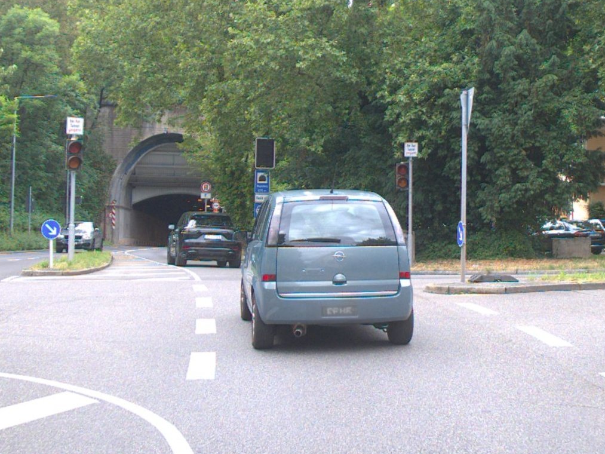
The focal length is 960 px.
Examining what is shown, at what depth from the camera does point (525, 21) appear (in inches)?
1121

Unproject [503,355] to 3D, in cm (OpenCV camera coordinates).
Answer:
(199, 121, 948)

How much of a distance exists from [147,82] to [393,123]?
1668cm

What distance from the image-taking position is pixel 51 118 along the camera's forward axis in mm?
65292

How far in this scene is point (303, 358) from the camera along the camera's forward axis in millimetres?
9323

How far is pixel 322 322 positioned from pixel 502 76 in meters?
19.3

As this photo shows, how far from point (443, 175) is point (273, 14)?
934 cm

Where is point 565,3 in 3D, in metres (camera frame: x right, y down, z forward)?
(7.79, -6.28, 27.99)

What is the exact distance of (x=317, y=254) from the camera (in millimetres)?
9093

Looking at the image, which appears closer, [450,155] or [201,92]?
[450,155]

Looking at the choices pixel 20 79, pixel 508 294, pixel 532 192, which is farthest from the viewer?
pixel 20 79

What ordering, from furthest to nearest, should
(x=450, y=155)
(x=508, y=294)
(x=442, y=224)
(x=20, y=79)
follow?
(x=20, y=79)
(x=442, y=224)
(x=450, y=155)
(x=508, y=294)

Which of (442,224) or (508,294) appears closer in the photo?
(508,294)

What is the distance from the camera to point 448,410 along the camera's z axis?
277 inches

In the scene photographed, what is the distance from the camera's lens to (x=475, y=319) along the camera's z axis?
12205 millimetres

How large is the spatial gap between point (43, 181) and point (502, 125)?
1754 inches

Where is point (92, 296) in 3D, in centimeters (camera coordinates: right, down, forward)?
(-344, 109, 1612)

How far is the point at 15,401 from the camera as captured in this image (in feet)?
25.0

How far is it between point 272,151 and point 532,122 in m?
13.9

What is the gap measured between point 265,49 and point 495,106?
7.66 metres

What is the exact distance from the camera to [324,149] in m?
31.2

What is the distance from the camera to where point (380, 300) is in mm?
9121

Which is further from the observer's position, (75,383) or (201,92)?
(201,92)
